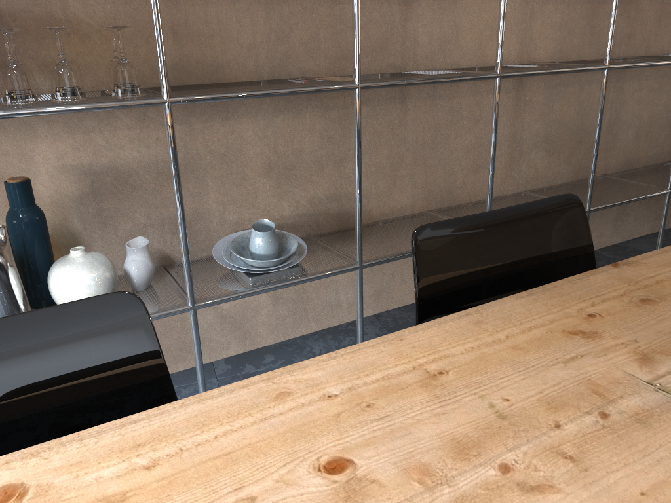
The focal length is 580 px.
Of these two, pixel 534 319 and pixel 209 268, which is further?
pixel 209 268

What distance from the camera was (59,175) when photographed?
1724mm

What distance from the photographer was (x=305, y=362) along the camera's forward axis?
777mm

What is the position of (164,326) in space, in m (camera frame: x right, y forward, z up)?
(-0.60, 2.03, -0.27)

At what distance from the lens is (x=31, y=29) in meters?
1.58

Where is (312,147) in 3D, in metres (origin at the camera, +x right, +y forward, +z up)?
(-0.08, 2.12, 0.37)

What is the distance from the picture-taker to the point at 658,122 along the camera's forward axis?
311 cm

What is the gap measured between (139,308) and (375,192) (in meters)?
1.63

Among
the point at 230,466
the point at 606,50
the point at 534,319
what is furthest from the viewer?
the point at 606,50

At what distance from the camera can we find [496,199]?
2.61 meters

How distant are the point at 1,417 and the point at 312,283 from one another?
5.30ft

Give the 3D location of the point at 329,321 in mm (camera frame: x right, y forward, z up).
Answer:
(-26, 2388, -294)

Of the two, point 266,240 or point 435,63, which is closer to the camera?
point 266,240

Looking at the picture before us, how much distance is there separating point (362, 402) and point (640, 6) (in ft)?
9.37

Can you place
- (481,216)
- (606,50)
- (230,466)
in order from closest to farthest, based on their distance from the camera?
(230,466), (481,216), (606,50)

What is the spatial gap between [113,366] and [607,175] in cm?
283

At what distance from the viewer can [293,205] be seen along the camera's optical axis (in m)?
2.15

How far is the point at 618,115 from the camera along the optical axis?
9.59ft

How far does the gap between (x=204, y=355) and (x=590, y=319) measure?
1.57 m

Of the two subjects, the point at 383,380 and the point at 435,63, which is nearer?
the point at 383,380

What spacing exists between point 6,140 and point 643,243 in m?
3.09

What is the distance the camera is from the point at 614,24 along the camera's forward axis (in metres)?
2.17

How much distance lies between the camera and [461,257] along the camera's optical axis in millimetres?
1034
